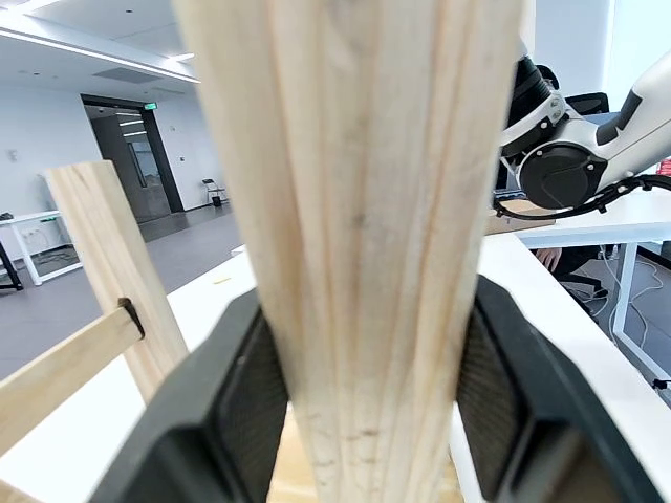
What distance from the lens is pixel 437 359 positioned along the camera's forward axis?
0.07 metres

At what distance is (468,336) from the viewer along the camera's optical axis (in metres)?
0.07

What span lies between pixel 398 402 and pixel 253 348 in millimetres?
38

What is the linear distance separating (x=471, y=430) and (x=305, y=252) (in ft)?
0.18

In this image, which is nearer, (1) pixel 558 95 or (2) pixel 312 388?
(2) pixel 312 388

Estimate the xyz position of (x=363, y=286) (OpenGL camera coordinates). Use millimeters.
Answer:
(2, -4, -62)

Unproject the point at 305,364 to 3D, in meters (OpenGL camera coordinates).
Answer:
(-0.011, -0.022, -0.073)

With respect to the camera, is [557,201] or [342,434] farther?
[557,201]

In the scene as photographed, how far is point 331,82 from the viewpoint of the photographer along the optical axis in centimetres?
4.6

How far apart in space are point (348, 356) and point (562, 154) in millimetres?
303

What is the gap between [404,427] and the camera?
0.08 meters

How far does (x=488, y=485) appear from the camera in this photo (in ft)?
0.21

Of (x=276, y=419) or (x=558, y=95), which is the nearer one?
(x=276, y=419)

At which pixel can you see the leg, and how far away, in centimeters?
[356,210], 5.6 centimeters

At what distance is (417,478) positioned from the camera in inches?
3.67

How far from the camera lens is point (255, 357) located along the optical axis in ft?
0.21

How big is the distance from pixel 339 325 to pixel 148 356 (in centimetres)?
21.7

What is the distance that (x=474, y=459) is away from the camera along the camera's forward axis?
2.81 inches
